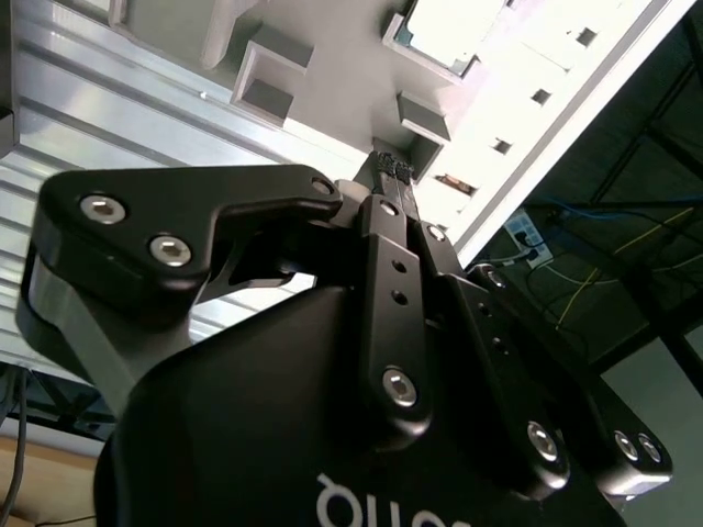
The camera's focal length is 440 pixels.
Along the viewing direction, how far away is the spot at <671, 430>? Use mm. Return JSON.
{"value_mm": 1401}
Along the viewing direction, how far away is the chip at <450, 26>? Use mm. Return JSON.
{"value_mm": 240}
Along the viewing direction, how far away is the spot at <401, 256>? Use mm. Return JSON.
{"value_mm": 107}
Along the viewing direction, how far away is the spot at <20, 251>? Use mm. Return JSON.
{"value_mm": 377}
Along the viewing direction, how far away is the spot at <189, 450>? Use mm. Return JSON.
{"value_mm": 54}
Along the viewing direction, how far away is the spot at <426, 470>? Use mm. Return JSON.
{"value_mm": 69}
